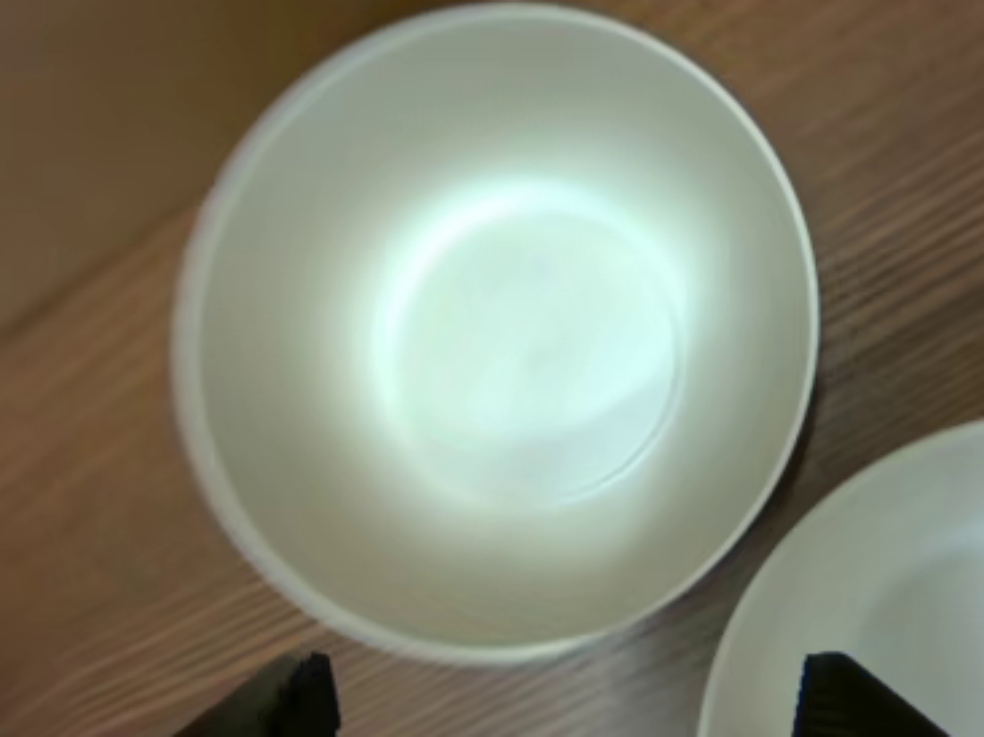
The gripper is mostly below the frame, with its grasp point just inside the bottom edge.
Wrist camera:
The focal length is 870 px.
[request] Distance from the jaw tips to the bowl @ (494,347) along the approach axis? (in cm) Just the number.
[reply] 19.4
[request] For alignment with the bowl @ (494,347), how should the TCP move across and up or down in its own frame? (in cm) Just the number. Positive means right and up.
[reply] -1.9, -3.6
